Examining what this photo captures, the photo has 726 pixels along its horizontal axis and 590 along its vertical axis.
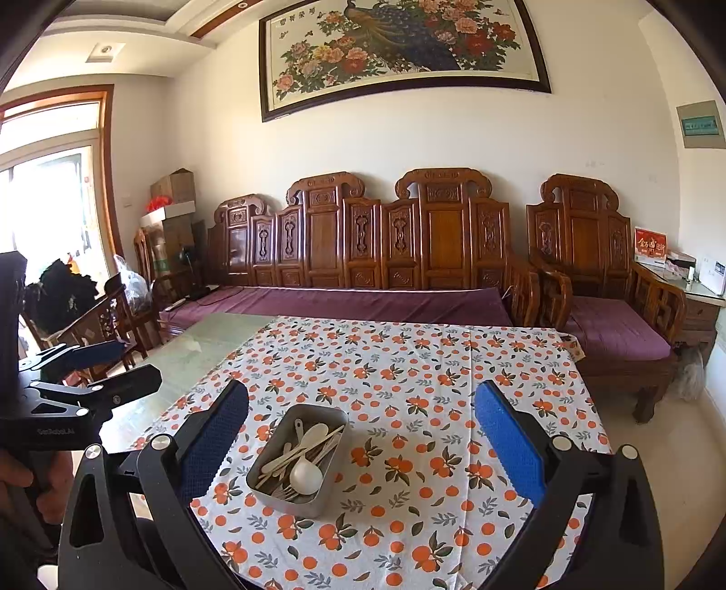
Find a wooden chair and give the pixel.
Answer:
(104, 322)

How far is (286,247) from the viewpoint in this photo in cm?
173.6

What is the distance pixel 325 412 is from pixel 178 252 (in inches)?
76.95

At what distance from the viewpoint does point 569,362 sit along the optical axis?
580 mm

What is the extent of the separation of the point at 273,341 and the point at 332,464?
55.5cm

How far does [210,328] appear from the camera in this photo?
1007 millimetres

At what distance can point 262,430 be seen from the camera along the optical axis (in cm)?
51.2

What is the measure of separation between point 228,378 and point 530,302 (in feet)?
3.174

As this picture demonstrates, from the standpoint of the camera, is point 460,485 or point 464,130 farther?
point 464,130

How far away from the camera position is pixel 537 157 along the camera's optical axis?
1.134 m

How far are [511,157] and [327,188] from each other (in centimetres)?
107.6

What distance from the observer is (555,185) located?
1118 mm

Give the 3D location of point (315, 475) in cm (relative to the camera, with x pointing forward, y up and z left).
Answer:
(38.7, -27.3, 7.5)

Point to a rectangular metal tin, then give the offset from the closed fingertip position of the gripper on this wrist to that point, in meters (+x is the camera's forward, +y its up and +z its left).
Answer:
[267, 463], offset (0.269, -0.228, 0.159)

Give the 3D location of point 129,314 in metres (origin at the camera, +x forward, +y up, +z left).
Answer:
(1.110, -0.042, 1.232)

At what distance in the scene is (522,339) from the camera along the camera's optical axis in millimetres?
722

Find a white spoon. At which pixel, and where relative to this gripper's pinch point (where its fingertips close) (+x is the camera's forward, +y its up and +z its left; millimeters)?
[306,477], offset (250, -235, 89)

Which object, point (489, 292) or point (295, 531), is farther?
point (489, 292)

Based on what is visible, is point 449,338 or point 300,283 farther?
point 300,283

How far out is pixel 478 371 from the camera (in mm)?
629
